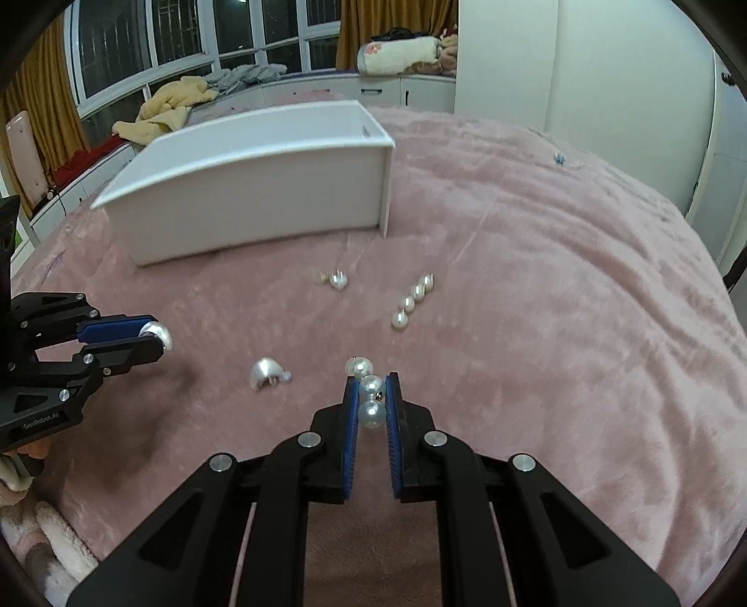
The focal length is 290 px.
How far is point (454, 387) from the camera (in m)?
0.166
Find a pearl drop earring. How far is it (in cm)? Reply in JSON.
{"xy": [371, 402], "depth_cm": 11.0}
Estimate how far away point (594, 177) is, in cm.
35.0
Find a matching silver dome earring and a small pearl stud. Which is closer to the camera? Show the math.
Matching silver dome earring: at (267, 372), depth: about 17.7 cm
Small pearl stud: at (337, 279), depth: about 22.6 cm
Depths: 17.7 < 22.6
Closer: matching silver dome earring
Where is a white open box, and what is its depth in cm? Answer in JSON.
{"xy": [252, 187], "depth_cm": 21.1}
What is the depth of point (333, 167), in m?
0.215
